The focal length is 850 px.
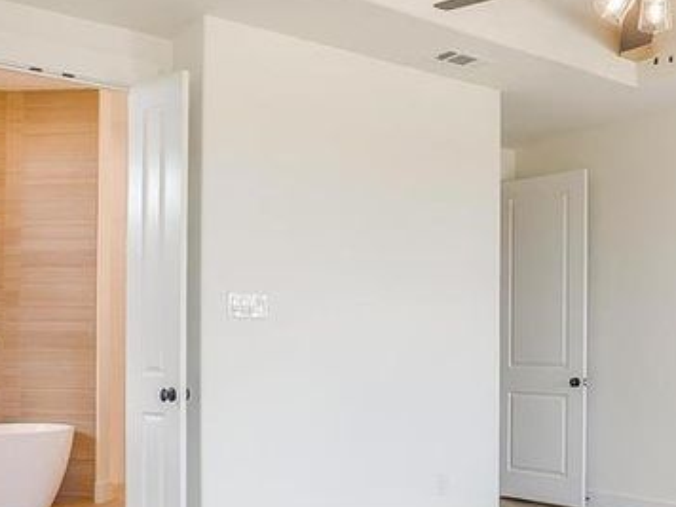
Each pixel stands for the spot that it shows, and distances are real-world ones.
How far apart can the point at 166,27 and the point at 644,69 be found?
109 inches

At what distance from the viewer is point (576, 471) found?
5.75 meters

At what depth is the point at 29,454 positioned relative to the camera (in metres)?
5.76

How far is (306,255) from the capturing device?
4452mm

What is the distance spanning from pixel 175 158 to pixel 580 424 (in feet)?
10.9

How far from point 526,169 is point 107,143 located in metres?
3.22

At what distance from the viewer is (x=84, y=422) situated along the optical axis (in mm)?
6534

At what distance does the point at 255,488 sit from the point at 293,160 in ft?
5.45

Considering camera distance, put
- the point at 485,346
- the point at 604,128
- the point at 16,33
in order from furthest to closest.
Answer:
the point at 604,128, the point at 485,346, the point at 16,33

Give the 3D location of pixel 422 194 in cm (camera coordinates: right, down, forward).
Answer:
(49, -32, 492)

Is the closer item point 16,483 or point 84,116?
point 16,483

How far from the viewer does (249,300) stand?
4.24 m

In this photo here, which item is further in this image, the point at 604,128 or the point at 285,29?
the point at 604,128

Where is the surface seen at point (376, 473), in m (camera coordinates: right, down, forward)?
(0.22, 1.21, 4.59)

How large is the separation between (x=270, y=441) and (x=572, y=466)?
257cm

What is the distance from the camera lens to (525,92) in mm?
5278

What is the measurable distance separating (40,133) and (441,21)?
381cm

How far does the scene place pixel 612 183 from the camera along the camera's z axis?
19.4 ft

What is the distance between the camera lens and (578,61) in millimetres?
4837

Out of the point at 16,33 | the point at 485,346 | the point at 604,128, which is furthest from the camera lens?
the point at 604,128

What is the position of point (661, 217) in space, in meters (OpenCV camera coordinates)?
(2.16, -0.23, 5.58)

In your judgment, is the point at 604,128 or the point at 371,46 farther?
the point at 604,128

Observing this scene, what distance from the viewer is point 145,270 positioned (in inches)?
170
